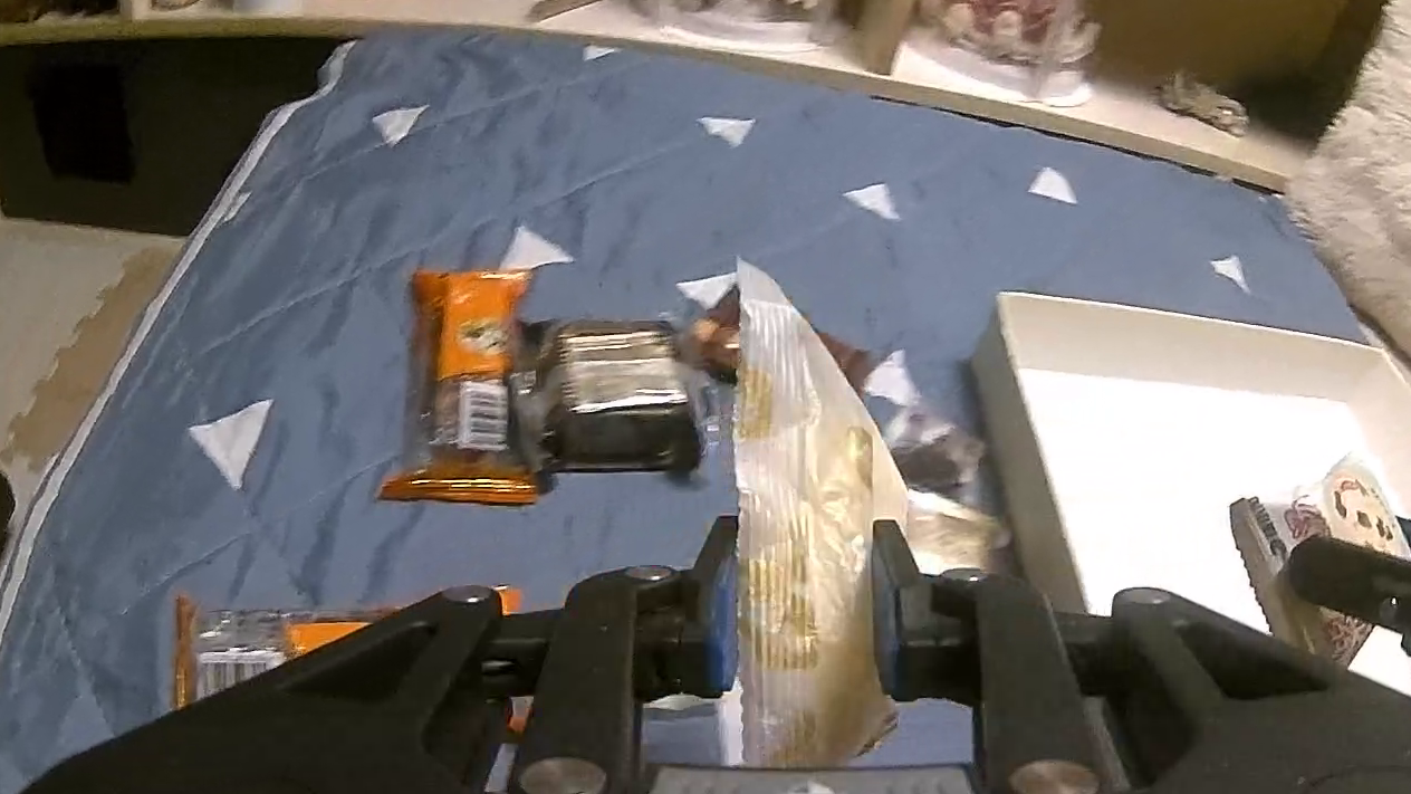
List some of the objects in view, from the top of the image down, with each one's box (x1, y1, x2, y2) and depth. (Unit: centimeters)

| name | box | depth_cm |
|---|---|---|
| orange snack package | [381, 270, 539, 504] | 30.3 |
| brown wrapped snack | [687, 288, 879, 392] | 40.7 |
| black wrapped snack | [526, 322, 701, 472] | 33.6 |

